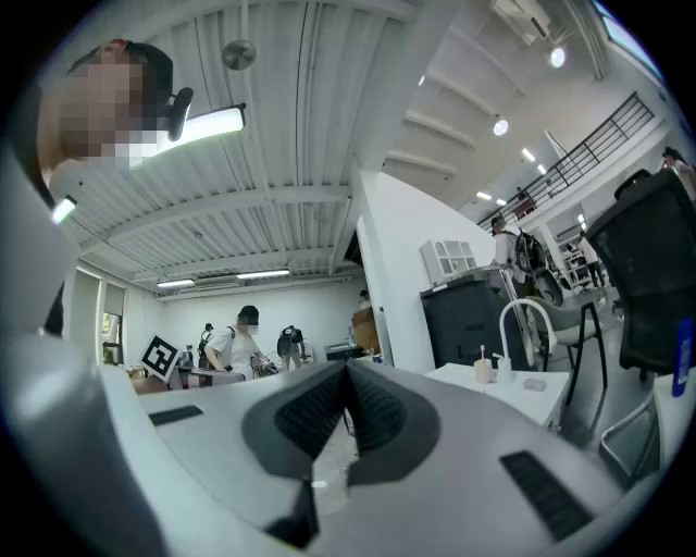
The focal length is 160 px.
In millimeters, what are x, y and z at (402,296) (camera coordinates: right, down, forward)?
(389, 132, 1182)

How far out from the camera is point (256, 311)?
4.581 feet

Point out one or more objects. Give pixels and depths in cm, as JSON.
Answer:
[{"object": "pink cup", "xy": [482, 370], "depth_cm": 55.8}]

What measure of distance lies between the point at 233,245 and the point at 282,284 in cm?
168.9

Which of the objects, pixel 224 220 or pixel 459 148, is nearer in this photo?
pixel 224 220

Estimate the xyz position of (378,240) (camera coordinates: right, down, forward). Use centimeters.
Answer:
(22.9, -30.5, 129.1)

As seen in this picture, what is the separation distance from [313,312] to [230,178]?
11.169 feet

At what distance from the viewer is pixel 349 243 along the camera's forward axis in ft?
9.998

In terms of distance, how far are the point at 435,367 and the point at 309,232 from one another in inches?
106.25

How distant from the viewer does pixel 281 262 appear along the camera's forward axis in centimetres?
345.7

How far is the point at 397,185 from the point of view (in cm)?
290.6

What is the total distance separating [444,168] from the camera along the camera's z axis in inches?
202.14

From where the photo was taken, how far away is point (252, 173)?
1.467 meters

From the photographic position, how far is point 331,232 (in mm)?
2972

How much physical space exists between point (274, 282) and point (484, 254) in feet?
16.405

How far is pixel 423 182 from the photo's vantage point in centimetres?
526.9

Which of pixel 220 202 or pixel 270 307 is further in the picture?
pixel 270 307

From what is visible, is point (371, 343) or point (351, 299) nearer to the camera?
point (371, 343)
